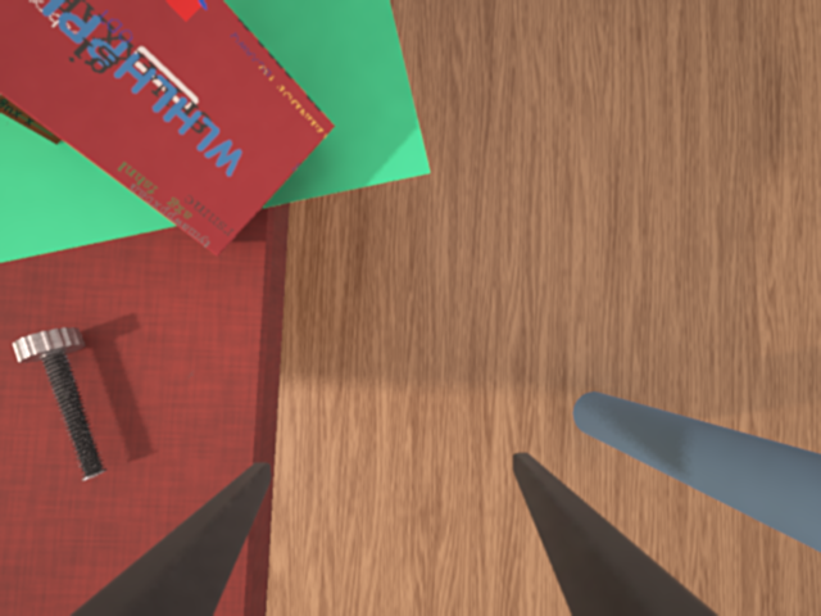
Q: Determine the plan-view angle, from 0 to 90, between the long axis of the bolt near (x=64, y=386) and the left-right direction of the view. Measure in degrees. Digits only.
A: 69
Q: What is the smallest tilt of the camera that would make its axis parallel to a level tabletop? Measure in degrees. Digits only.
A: 85
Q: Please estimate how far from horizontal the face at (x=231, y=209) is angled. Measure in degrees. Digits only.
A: 32
